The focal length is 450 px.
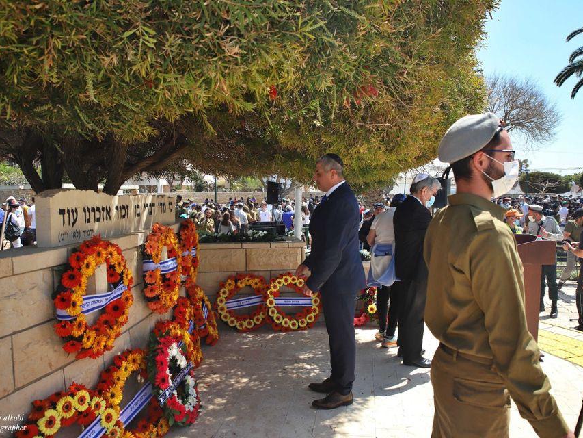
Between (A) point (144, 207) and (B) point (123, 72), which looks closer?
(B) point (123, 72)

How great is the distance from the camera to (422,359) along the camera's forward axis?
4.84 m

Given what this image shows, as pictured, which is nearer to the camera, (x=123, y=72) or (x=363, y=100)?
(x=123, y=72)

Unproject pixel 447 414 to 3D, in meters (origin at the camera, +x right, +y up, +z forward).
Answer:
(0.67, -0.83, 1.89)

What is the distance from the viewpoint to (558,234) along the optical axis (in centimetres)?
985

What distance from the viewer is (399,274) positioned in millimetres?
4969

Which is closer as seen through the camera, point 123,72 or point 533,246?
point 123,72

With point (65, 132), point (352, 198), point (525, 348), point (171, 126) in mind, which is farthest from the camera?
point (171, 126)

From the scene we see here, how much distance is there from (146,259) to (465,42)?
11.6ft

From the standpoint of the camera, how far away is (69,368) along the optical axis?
291 cm

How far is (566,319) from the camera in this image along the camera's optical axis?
25.5ft

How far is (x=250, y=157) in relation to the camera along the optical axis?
20.7ft

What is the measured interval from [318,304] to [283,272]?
0.69m

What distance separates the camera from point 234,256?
6.55 metres

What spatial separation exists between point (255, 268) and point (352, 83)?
377cm

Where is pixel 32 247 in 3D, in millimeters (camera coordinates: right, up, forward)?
(-1630, -179, 2868)

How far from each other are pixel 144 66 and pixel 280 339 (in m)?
4.39

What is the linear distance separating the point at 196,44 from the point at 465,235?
64.1 inches

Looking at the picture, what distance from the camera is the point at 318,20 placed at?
2491 millimetres

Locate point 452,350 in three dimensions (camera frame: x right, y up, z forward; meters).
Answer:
(0.69, -0.57, 1.90)

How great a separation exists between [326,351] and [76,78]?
4.09 m

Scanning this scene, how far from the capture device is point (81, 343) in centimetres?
284

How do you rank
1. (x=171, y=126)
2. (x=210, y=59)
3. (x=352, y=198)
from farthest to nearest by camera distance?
(x=171, y=126)
(x=352, y=198)
(x=210, y=59)
